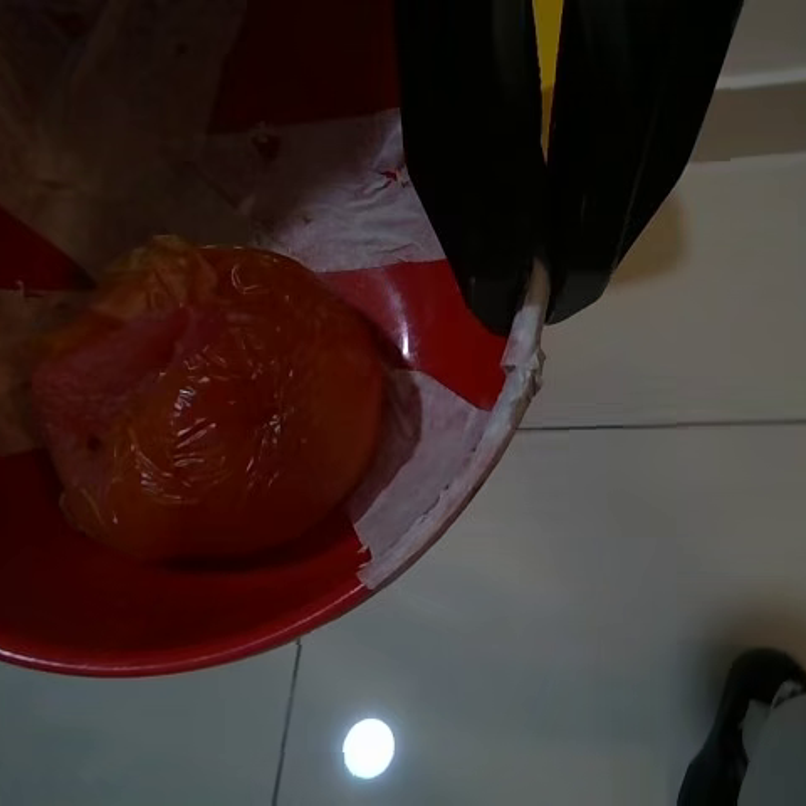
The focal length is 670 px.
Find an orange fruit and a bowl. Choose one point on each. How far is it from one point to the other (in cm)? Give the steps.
Orange fruit: at (210, 422), depth ≈ 12.0 cm
Bowl: at (145, 554), depth ≈ 12.6 cm
Difference across the image ≈ 2.9 cm
Depth difference = 12.6 − 12.0 = 0.6 cm
Distance = √(difference across the image² + depth difference²) = √(2.9² + 0.6²) = 3.0 cm
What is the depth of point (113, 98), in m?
0.15
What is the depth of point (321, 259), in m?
0.16
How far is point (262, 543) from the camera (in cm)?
12.8
